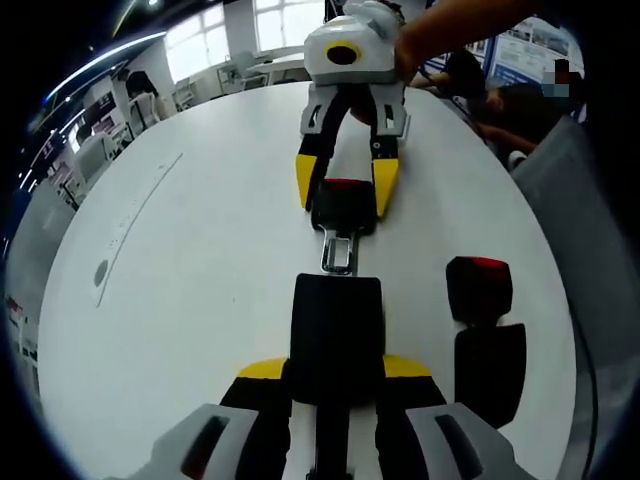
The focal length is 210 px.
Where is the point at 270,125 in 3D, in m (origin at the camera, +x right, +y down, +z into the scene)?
(-0.101, -0.225, 0.302)

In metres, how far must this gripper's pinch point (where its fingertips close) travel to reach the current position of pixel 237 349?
0.069

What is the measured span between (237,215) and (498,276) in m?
0.231

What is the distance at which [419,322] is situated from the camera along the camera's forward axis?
134mm

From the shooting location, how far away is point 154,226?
0.642ft

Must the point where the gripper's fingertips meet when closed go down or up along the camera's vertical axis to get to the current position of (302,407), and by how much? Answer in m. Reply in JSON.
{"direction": "down", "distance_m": 0.036}

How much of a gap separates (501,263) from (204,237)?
260mm

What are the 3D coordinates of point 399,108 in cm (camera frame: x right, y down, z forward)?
(6.0, -12.8, 14.3)

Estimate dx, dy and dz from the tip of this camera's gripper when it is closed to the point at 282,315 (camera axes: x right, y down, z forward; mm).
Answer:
(-36, -18, 26)

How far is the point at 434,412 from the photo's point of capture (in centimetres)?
5.1

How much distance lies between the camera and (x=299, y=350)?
0.317 ft

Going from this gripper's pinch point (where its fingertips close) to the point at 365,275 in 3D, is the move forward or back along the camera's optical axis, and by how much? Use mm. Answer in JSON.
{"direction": "forward", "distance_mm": 39}

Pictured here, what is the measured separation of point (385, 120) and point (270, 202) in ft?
0.434

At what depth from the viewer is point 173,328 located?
0.440ft

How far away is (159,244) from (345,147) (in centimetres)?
25.5

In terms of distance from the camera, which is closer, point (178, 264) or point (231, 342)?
point (231, 342)

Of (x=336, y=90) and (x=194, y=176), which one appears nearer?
(x=336, y=90)

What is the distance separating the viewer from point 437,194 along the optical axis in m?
0.200

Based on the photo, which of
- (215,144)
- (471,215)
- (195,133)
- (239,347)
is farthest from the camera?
(195,133)

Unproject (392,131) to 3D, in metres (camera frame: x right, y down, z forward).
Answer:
(0.052, -0.104, 0.148)

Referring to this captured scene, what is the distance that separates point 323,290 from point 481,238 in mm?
167

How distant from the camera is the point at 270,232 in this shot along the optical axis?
17.9cm

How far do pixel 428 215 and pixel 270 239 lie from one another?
0.482 ft

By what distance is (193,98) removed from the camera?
2.533 m

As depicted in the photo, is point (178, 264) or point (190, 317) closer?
point (190, 317)

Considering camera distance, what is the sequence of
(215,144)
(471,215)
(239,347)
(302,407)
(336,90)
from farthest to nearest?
(215,144) → (471,215) → (336,90) → (239,347) → (302,407)

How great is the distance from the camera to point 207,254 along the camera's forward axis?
17.0 centimetres
